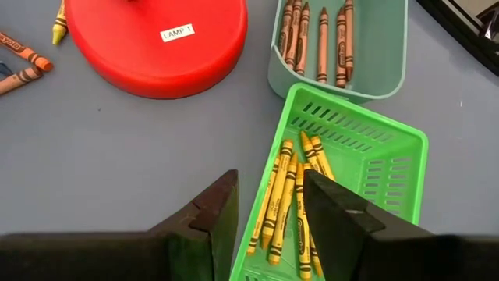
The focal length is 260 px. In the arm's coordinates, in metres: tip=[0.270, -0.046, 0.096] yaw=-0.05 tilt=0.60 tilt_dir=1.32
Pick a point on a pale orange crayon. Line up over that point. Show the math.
Pale orange crayon: pixel (323, 18)
Where the gripper would land: (256, 188)
Offset right in the picture ≈ 0.077 m
Offset up in the picture ≈ 0.168 m
Picture right, in the arm's axes = (cos(yaw), sin(yaw)) = (cos(-0.05), sin(-0.05)) = (0.999, -0.050)
Picture up, in the arm's axes = (-sin(yaw), cos(yaw)) = (0.050, 0.999)
Move = offset right × picture right + offset up × picture up = 0.077 × (0.999, -0.050) + 0.168 × (0.050, 0.999) = (0.085, 0.164) m
Goal = tip + move = (0.270, -0.046) + (0.085, 0.164) = (0.355, 0.118) m
Distance to move = √(0.085² + 0.164²) = 0.185 m
Lined up before moving (within 0.02 m)? 0.185 ≥ 0.02, so no
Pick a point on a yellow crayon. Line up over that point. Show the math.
Yellow crayon: pixel (277, 239)
Where the gripper would land: (256, 188)
Offset right in the picture ≈ 0.025 m
Offset up in the picture ≈ -0.037 m
Picture right, in the arm's axes = (cos(yaw), sin(yaw)) = (cos(-0.05), sin(-0.05)) = (0.999, -0.050)
Picture up, in the arm's axes = (-sin(yaw), cos(yaw)) = (0.050, 0.999)
Move = offset right × picture right + offset up × picture up = 0.025 × (0.999, -0.050) + (-0.037) × (0.050, 0.999) = (0.023, -0.038) m
Goal = tip + move = (0.270, -0.046) + (0.023, -0.038) = (0.293, -0.084) m
Distance to move = √(0.023² + (-0.038)²) = 0.044 m
Lined up before moving (within 0.02 m)? 0.044 ≥ 0.02, so no
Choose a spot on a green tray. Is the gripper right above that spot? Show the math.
Green tray: pixel (380, 16)
Where the gripper would land: (256, 188)
Offset right in the picture ≈ 0.122 m
Offset up in the picture ≈ 0.159 m
Picture right, in the arm's axes = (cos(yaw), sin(yaw)) = (cos(-0.05), sin(-0.05)) = (0.999, -0.050)
Picture up, in the arm's axes = (-sin(yaw), cos(yaw)) = (0.050, 0.999)
Move = offset right × picture right + offset up × picture up = 0.122 × (0.999, -0.050) + 0.159 × (0.050, 0.999) = (0.130, 0.153) m
Goal = tip + move = (0.270, -0.046) + (0.130, 0.153) = (0.400, 0.107) m
Distance to move = √(0.130² + 0.153²) = 0.201 m
Lined up (within 0.02 m)? 0.201 ≥ 0.02, so no
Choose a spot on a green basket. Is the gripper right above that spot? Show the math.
Green basket: pixel (375, 147)
Where the gripper would land: (256, 188)
Offset right in the picture ≈ 0.110 m
Offset up in the picture ≈ 0.037 m
Picture right, in the arm's axes = (cos(yaw), sin(yaw)) = (cos(-0.05), sin(-0.05)) = (0.999, -0.050)
Picture up, in the arm's axes = (-sin(yaw), cos(yaw)) = (0.050, 0.999)
Move = offset right × picture right + offset up × picture up = 0.110 × (0.999, -0.050) + 0.037 × (0.050, 0.999) = (0.112, 0.031) m
Goal = tip + move = (0.270, -0.046) + (0.112, 0.031) = (0.382, -0.015) m
Distance to move = √(0.112² + 0.031²) = 0.116 m
Lined up (within 0.02 m)? 0.116 ≥ 0.02, so no
